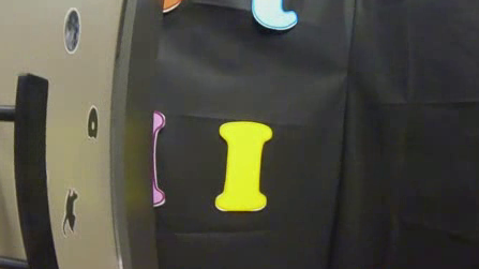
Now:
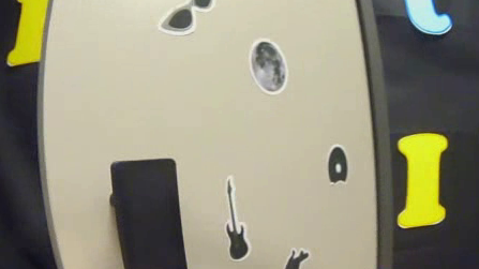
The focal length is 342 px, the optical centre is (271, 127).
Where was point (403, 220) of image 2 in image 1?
[222, 202]
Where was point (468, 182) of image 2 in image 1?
[293, 174]
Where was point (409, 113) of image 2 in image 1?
[236, 101]
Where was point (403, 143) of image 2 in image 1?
[224, 128]
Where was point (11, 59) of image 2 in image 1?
out of view
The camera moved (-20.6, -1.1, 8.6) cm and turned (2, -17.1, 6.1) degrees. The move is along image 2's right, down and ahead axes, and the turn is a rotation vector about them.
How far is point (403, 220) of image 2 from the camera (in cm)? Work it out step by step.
In image 1: (222, 202)
Lens distortion: too large to triangulate
Depth by eye ≈ 89.3 cm
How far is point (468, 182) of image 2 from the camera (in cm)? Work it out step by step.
In image 1: (293, 174)
Lens distortion: too large to triangulate
Depth by eye ≈ 93.1 cm
